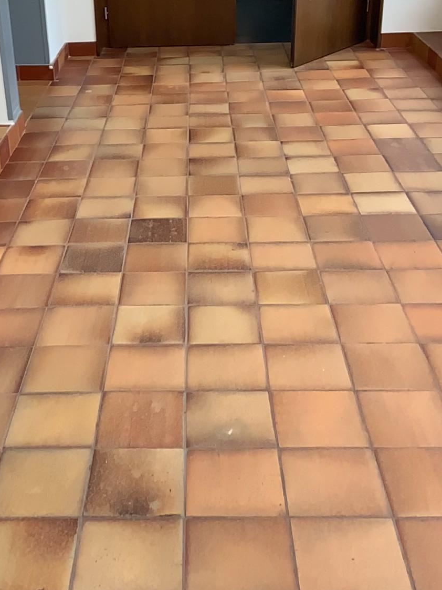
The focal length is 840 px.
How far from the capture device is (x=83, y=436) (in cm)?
235

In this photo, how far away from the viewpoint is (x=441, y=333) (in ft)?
9.25

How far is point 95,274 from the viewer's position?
318cm

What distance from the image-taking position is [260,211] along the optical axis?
3.68 meters

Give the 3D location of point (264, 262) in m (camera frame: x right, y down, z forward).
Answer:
(0.17, -0.12, 3.26)

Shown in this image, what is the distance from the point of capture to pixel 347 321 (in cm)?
289

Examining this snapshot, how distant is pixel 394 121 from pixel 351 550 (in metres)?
3.26

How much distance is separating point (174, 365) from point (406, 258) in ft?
3.68

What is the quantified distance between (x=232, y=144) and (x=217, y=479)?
8.46ft

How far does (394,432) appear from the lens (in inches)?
93.5

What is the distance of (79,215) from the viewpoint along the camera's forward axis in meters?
3.65

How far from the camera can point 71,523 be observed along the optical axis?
6.78 feet

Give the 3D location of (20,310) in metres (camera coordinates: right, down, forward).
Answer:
(-0.71, 0.05, 2.95)

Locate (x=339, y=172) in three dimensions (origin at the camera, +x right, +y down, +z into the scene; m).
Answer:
(0.58, -0.60, 4.08)

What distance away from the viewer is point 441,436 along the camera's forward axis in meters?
2.36
